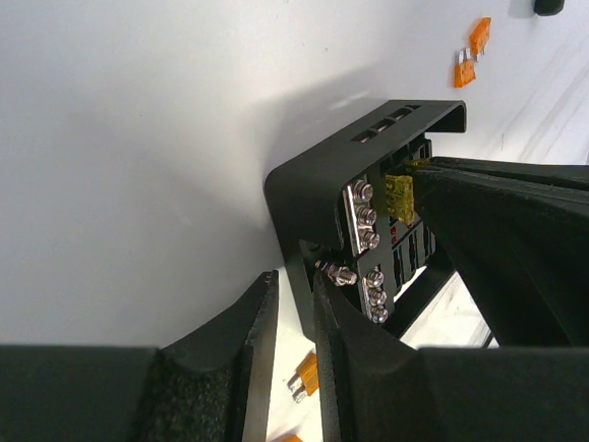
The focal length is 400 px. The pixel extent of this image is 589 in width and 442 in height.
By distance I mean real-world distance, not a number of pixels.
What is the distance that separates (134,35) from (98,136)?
2.7 centimetres

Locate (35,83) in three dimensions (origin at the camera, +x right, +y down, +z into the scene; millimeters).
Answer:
(-56, -30, 86)

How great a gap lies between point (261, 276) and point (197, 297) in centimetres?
2.3

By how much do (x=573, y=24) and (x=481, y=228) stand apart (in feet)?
1.13

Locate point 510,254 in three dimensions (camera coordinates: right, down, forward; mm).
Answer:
(69, 11, 127)

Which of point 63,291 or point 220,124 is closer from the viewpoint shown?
point 63,291

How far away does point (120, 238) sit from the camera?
0.11 m

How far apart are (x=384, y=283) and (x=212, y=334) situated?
0.313 feet

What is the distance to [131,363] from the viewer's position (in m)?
0.04

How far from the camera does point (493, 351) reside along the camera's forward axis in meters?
0.03

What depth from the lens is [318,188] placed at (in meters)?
0.13

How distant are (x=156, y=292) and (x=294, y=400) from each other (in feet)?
0.32

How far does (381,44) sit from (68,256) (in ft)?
0.47

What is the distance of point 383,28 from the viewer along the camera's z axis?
16.6 cm

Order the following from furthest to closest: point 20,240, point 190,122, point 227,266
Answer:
point 227,266 → point 190,122 → point 20,240

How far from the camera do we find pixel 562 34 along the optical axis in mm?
339

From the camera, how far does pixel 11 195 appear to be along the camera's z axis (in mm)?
87

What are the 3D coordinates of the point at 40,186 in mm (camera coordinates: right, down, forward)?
(-59, -8, 91)

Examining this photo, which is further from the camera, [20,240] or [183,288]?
[183,288]

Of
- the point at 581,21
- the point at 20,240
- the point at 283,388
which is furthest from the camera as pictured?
the point at 581,21

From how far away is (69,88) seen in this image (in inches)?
3.57

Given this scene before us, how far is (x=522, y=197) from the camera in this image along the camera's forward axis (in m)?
0.12

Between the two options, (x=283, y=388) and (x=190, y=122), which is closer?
(x=190, y=122)
